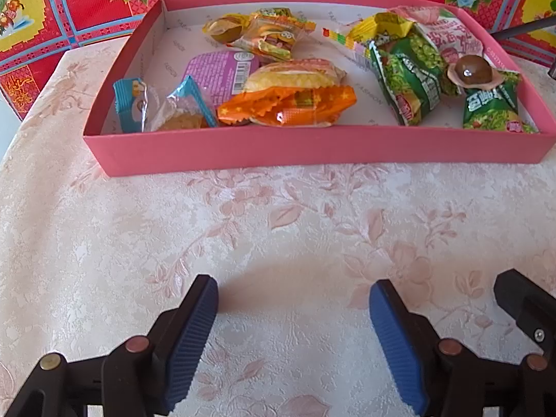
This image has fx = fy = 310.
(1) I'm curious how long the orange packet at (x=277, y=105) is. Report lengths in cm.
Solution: 5.1
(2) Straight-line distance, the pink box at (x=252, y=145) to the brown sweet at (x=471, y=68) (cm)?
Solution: 14.1
